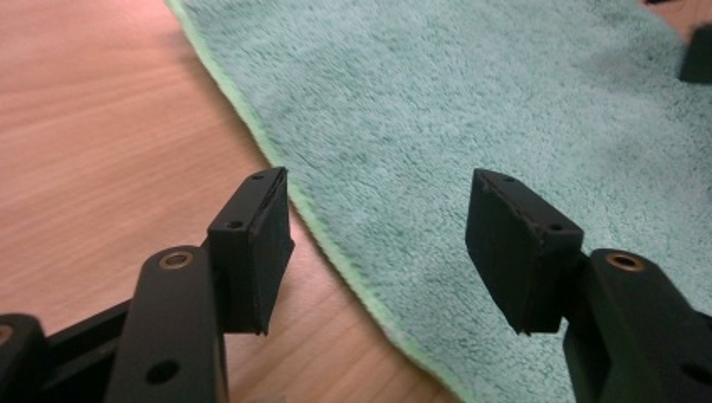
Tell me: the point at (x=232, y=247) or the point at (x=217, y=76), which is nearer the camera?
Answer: point at (x=232, y=247)
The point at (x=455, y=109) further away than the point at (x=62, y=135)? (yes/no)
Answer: yes
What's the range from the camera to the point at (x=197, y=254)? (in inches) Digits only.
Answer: 2.7
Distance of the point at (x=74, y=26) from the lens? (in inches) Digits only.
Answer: 6.0
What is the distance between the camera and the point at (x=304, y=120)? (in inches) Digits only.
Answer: 5.8
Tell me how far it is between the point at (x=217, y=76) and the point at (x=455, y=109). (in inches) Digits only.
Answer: 4.1
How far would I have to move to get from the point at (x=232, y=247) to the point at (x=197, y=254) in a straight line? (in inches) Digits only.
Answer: 0.3
